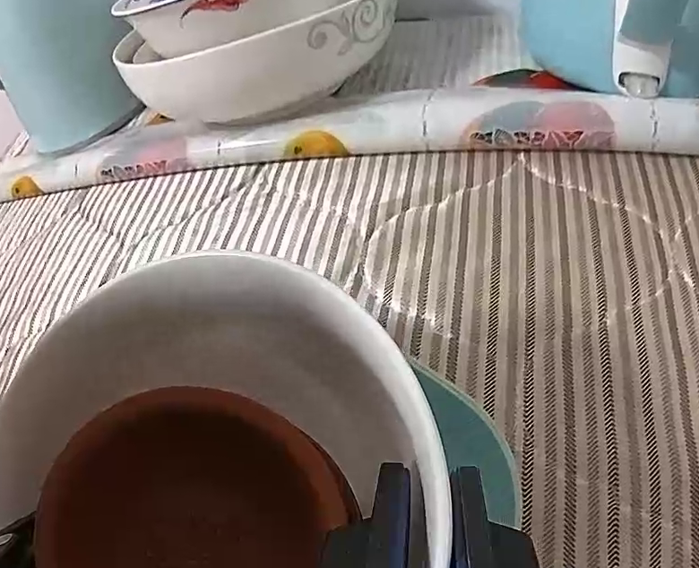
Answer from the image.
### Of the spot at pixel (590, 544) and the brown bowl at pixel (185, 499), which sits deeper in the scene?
the spot at pixel (590, 544)

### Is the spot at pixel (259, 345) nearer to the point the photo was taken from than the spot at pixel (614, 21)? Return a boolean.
true

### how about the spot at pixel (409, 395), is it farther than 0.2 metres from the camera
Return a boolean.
false

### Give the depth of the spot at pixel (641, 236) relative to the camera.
0.237 metres

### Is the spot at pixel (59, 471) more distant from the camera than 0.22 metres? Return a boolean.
false

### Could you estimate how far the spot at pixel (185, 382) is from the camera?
0.149 metres

